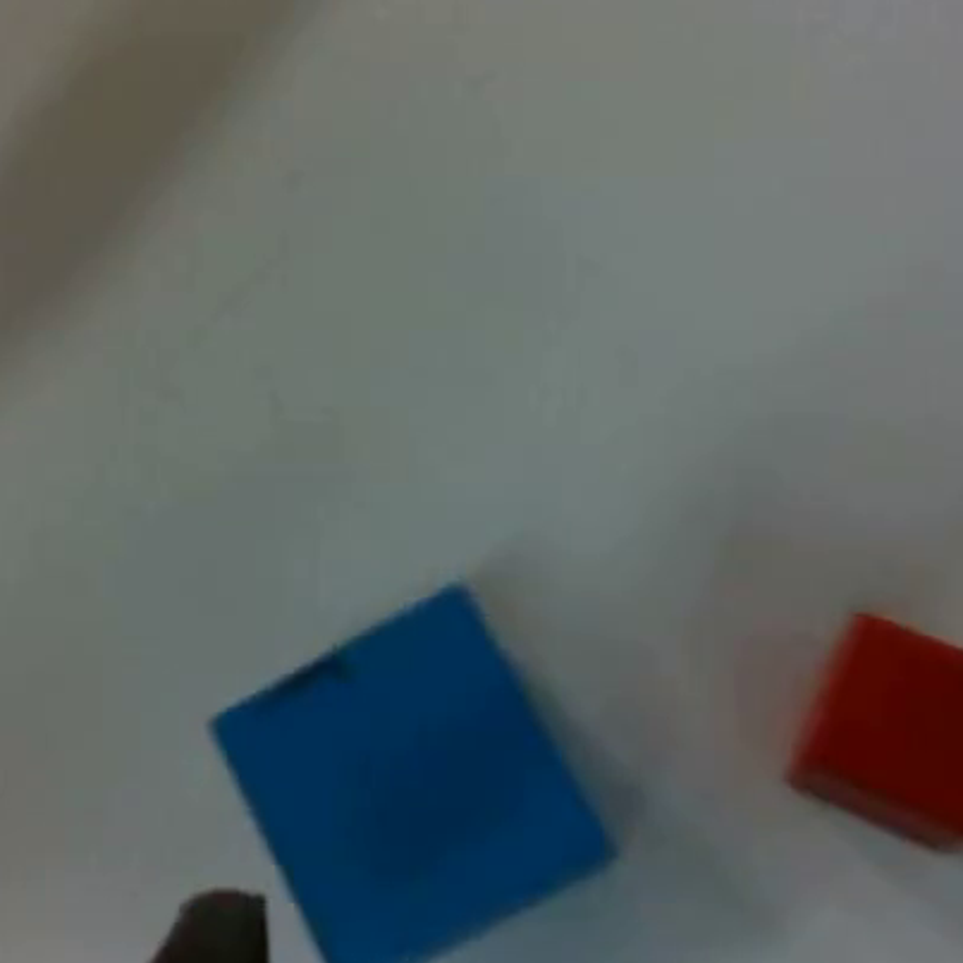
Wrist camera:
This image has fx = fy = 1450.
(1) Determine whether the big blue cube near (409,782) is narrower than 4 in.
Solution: yes
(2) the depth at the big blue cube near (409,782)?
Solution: 9.4 in
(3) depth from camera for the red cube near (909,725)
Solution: 9.3 in
